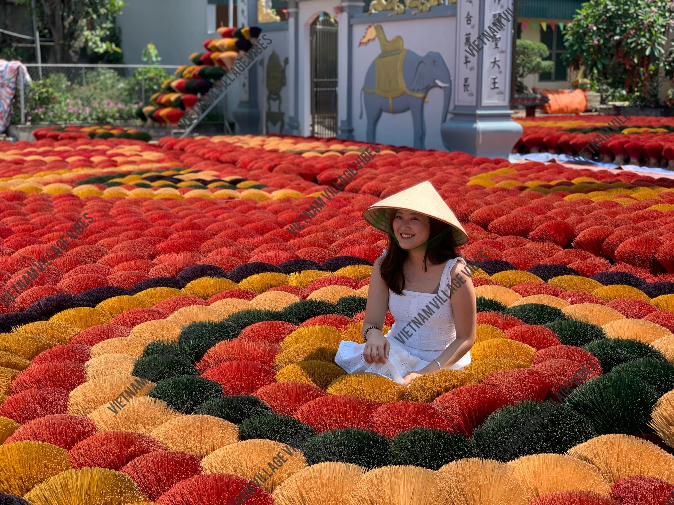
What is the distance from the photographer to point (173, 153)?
8.77 m

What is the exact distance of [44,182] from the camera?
614 cm

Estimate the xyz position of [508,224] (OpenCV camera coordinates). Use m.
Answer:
(1.01, -0.16, 4.37)

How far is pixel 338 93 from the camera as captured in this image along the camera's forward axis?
1057 cm

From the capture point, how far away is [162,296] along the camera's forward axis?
10.3 feet

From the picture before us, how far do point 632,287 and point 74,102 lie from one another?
1209 cm

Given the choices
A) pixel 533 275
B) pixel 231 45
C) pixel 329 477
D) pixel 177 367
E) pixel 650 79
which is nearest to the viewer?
pixel 329 477

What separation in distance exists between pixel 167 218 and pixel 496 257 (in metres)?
2.06

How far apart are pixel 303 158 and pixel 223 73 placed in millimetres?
4852

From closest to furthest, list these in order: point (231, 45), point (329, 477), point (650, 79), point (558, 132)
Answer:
point (329, 477), point (558, 132), point (231, 45), point (650, 79)

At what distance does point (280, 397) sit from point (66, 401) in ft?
1.97

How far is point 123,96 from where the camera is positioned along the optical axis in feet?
45.7

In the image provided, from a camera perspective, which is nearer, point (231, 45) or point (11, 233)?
point (11, 233)

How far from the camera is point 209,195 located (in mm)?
5582

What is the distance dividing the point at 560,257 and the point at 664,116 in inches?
455

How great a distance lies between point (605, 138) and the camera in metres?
8.38

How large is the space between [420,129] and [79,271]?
20.3ft

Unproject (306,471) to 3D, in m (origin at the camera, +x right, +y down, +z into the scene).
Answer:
(-0.07, 0.48, 1.63)

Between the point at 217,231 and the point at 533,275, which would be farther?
the point at 217,231

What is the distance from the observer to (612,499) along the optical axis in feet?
5.02

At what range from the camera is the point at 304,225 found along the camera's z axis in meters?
4.53

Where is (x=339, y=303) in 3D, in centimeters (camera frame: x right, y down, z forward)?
(1, 20, 298)

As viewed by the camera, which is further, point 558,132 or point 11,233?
point 558,132
